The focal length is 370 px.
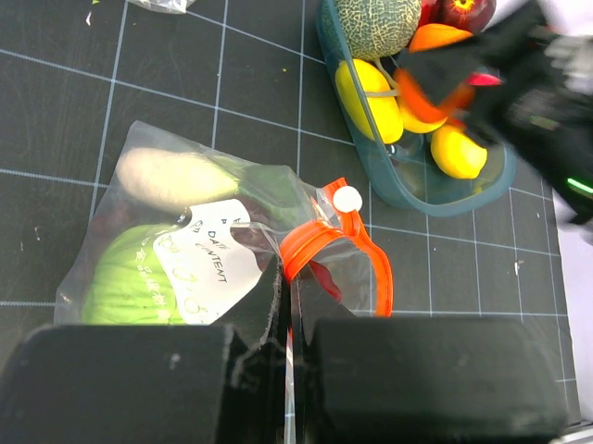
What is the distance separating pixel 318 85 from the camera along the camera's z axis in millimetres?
474

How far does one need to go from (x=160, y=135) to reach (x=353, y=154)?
0.244 meters

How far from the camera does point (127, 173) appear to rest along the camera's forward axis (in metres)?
0.323

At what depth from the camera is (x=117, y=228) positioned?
12.78 inches

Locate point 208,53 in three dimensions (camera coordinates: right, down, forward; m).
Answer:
(-0.100, -0.193, 0.408)

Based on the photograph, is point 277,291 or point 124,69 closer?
point 277,291

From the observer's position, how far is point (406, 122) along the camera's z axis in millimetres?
480

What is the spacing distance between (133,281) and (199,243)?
0.170 ft

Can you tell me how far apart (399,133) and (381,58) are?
0.345 feet

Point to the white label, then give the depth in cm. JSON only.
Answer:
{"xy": [208, 264], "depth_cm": 24.0}

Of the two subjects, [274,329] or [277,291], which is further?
[277,291]

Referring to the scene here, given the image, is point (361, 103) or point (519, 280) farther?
point (519, 280)

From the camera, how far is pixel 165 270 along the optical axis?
0.245 metres

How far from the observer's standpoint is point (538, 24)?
26.9 centimetres

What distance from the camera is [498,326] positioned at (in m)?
0.034

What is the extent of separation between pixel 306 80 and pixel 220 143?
15.3 centimetres

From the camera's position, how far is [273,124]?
432 mm

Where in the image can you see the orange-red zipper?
(375, 264)

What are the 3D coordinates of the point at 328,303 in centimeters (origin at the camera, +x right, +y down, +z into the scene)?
(0.8, 2.1, 9.6)

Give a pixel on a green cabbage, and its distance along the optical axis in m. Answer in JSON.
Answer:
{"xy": [120, 277], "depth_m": 0.250}

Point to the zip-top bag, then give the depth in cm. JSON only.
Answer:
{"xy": [111, 213], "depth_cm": 33.1}
